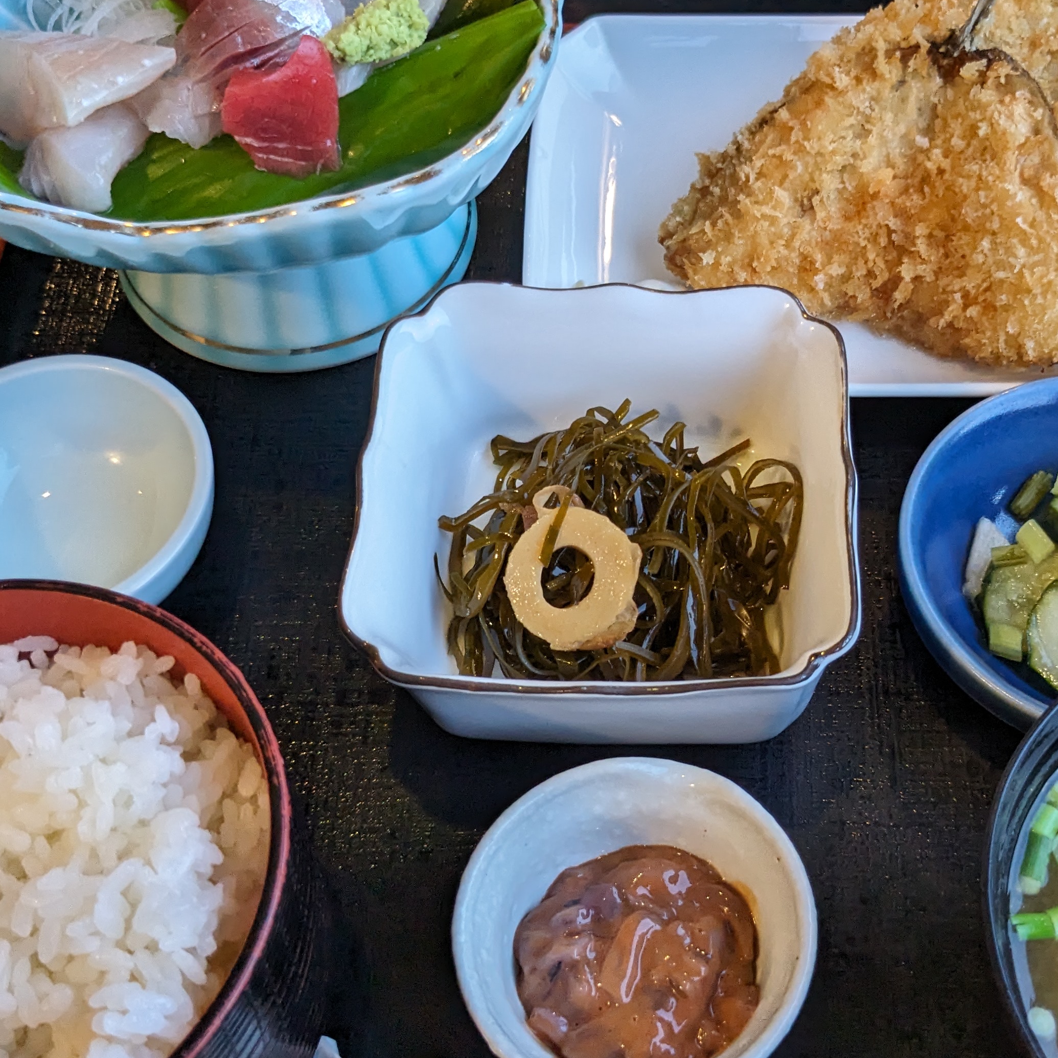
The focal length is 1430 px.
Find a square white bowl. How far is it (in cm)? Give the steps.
Position in the image: (552, 386)
Edge pixels: (358, 518), (849, 452)
Size in the image = sqrt((849 - 358)**2 + (518 - 452)**2) = 495 px
Physical size ~ 11.6 cm
Depth = focal length * physical size / size in the image = 1430 * 11.6 / 495 = 33.5 cm
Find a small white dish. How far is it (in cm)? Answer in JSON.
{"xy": [739, 71], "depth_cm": 42.7}
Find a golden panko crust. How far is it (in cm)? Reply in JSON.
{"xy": [976, 180], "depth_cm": 37.7}
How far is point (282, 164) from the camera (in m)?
0.332
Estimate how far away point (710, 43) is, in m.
0.424
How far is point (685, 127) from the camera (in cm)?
42.4
